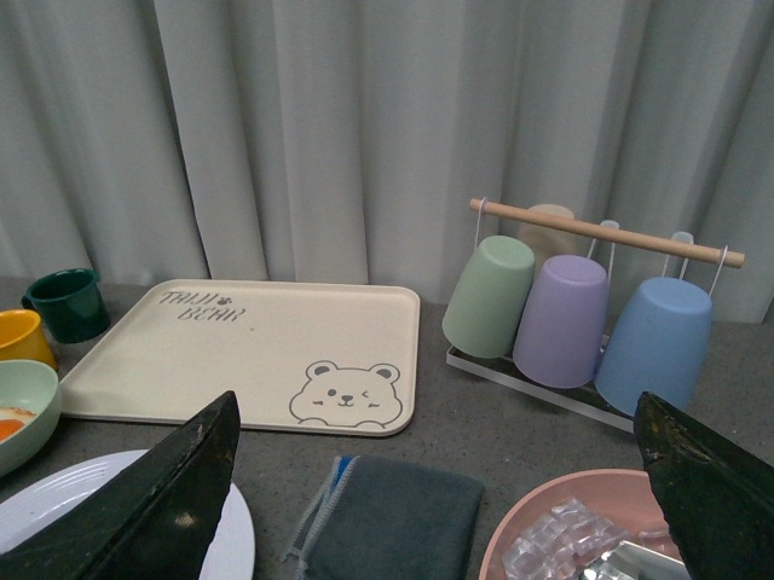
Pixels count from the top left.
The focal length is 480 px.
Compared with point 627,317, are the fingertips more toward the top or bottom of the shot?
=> Bottom
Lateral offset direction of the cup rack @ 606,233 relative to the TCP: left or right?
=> Right
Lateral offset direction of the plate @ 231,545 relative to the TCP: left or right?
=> Left
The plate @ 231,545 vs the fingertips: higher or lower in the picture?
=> Lower
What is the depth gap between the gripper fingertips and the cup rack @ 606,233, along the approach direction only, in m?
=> About 0.370m
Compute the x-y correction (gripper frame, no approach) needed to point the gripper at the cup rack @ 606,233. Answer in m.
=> Right by 0.209m and down by 0.116m
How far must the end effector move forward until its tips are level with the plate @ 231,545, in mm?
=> About 137mm
